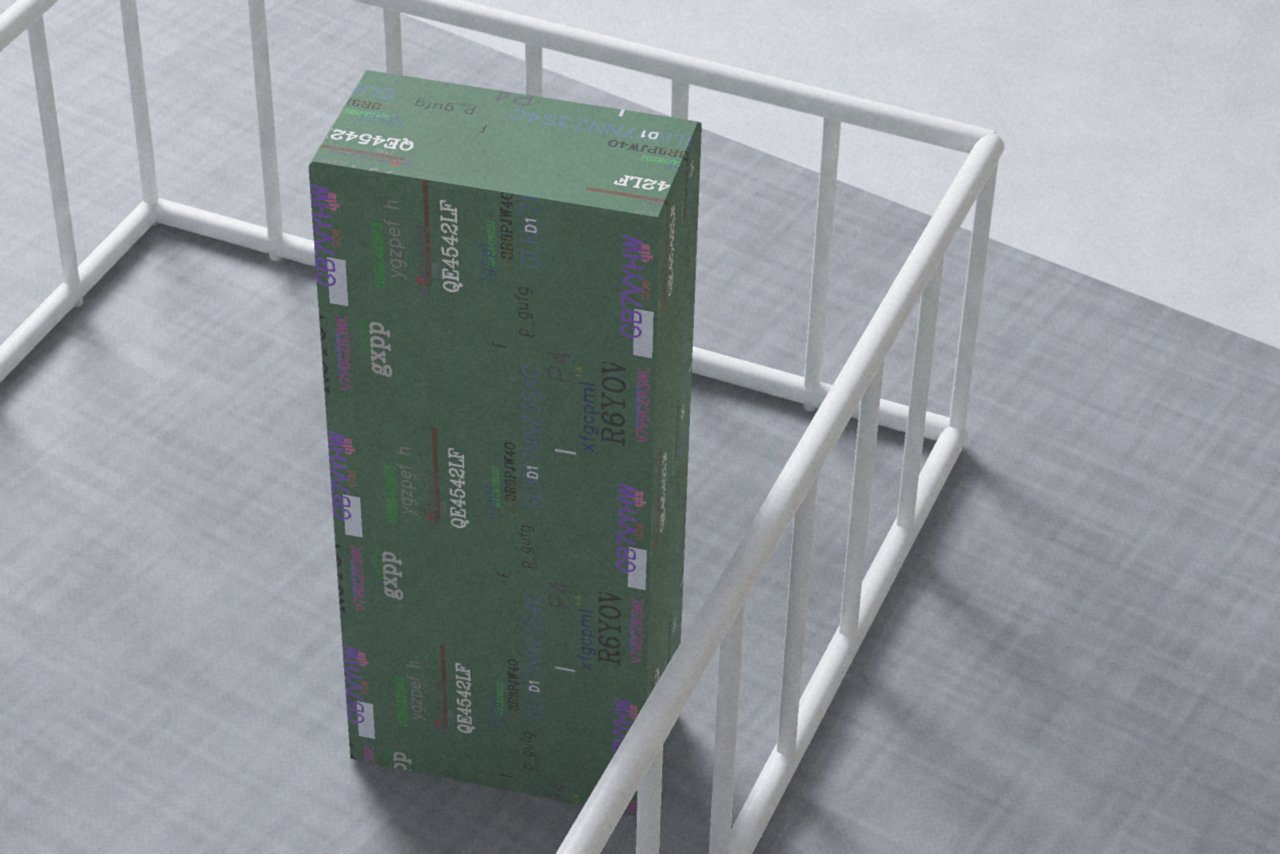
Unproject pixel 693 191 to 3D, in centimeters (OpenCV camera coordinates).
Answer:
(1.2, -5.3, 61.7)

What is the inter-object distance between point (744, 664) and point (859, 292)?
17.3 centimetres

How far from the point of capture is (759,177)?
0.926 m

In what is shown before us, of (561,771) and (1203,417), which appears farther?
(1203,417)

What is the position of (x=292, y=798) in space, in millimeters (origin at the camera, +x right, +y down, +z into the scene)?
(-90, 96, 708)

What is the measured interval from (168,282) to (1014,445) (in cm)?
27.3

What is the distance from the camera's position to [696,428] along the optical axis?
32.48 inches

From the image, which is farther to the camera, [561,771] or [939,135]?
[939,135]

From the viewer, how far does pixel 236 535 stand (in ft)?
2.574

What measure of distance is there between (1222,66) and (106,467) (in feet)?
5.170

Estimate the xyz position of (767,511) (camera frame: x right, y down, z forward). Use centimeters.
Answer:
(2.9, 1.9, 62.9)

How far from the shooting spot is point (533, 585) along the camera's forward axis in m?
0.661

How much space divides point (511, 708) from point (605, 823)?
0.448 ft

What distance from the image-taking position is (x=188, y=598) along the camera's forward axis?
76.4 cm

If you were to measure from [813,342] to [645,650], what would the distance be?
6.95 inches

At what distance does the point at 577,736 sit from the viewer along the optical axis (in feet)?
2.268

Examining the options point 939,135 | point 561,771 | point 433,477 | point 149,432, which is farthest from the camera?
point 149,432

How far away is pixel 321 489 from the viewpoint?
80.1cm

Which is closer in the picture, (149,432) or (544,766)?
(544,766)

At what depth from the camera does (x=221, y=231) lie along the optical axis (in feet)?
2.905

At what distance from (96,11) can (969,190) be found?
40.2 cm

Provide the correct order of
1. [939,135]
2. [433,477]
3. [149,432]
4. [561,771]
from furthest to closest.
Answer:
[149,432]
[939,135]
[561,771]
[433,477]

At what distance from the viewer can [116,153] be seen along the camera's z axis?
3.049 ft
